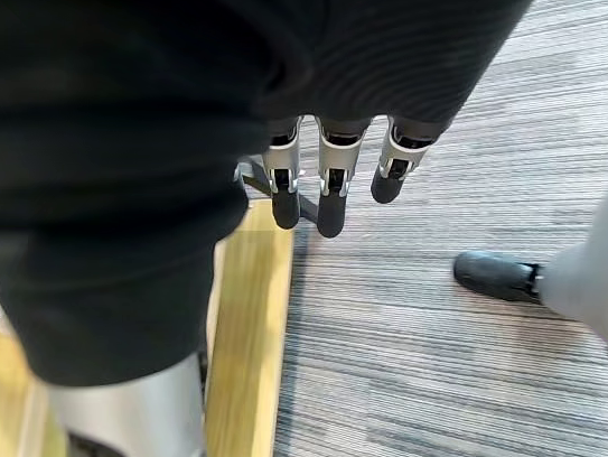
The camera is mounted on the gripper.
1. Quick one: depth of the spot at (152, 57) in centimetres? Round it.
4cm.
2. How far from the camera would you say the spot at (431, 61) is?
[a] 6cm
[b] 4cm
[a] 6cm
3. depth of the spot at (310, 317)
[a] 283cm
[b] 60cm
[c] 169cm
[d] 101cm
[b] 60cm
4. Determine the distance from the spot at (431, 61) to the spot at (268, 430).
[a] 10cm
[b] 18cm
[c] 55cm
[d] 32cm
[c] 55cm
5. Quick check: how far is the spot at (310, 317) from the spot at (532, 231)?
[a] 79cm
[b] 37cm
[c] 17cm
[b] 37cm
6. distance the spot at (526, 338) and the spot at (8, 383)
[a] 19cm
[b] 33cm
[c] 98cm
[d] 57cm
[d] 57cm
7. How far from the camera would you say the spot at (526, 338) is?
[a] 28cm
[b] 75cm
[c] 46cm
[c] 46cm
